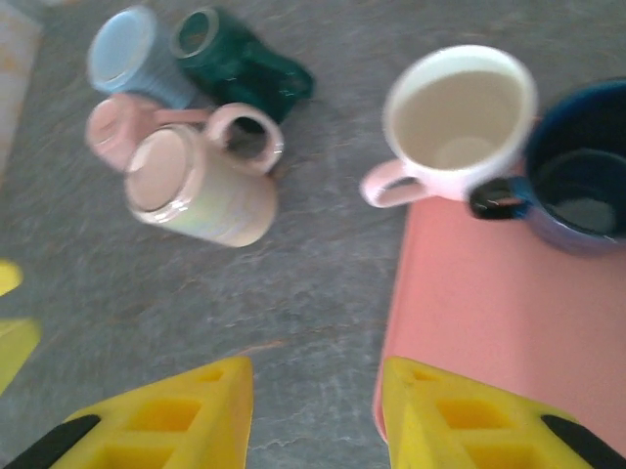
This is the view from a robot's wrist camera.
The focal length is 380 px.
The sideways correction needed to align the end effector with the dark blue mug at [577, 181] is 7.4 in right.
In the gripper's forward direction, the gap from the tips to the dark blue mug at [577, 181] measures 7.6 in.
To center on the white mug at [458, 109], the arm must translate right.
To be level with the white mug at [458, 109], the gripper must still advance 7.8 in.
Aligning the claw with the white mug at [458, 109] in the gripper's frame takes 3.7 in right and 1.3 in up.
